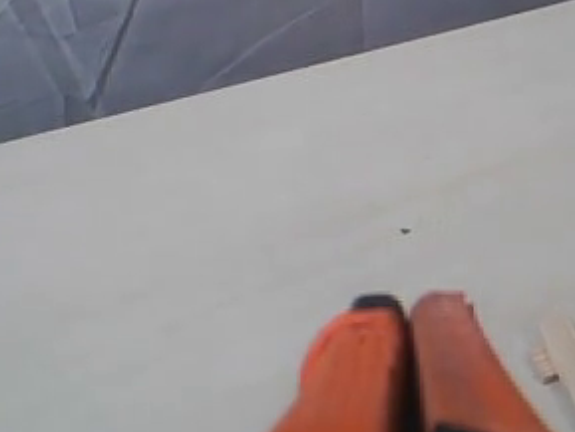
Is the spot at (221, 154) nearer to the point the photo was taken from than the spot at (56, 68)? True or false? -> True.
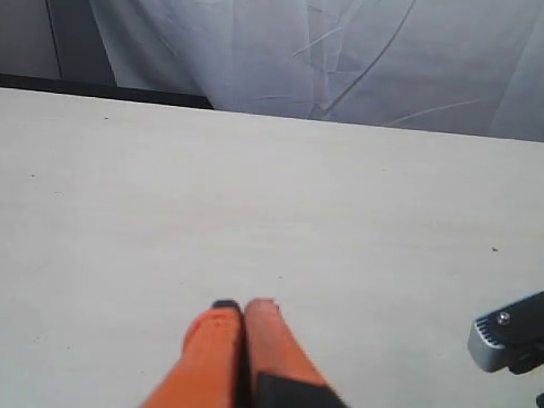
Is the spot at (187, 325) nearer to the point the photo was taken from than the spot at (308, 213)? True or false? -> True.
